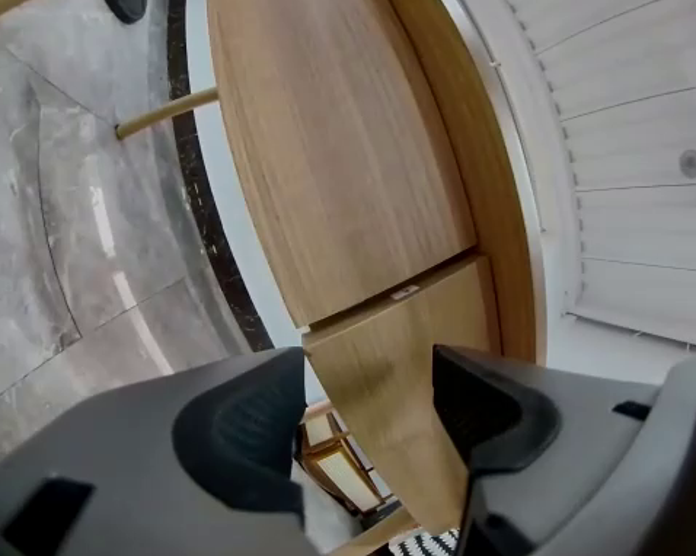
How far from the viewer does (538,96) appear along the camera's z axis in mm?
1254

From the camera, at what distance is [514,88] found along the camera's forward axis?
1.356m

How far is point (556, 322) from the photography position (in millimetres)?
2036

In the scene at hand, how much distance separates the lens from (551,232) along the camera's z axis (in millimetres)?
1752

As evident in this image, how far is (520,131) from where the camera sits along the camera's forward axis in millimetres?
1542

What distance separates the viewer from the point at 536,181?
5.448 ft

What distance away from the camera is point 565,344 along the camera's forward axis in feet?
6.546

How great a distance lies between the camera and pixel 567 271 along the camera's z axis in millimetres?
1837
